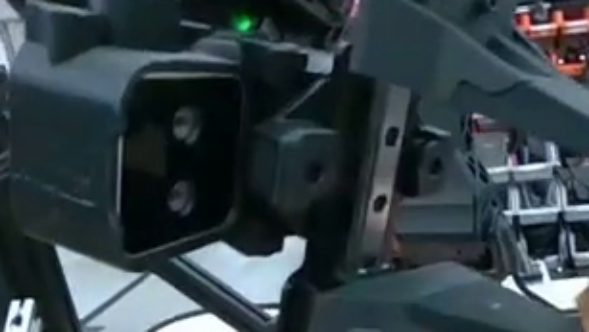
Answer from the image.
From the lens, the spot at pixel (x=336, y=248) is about 184 millimeters away.
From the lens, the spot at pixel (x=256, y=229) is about 180 millimeters away.
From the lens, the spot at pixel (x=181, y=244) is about 163 millimeters away.
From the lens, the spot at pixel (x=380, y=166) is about 177 millimeters away.
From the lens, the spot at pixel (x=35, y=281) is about 556 millimeters away.
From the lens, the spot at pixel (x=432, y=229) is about 460 millimeters away.
